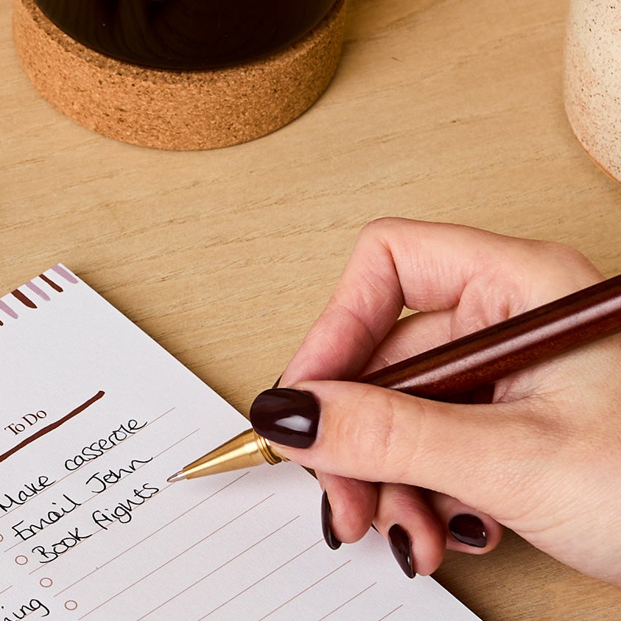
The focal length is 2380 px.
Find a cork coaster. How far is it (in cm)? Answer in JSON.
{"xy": [168, 90], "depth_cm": 65.2}
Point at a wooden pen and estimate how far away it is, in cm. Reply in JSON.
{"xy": [514, 343], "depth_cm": 55.9}
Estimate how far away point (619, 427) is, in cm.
55.9
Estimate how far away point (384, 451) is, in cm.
55.5
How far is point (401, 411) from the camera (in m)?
0.554
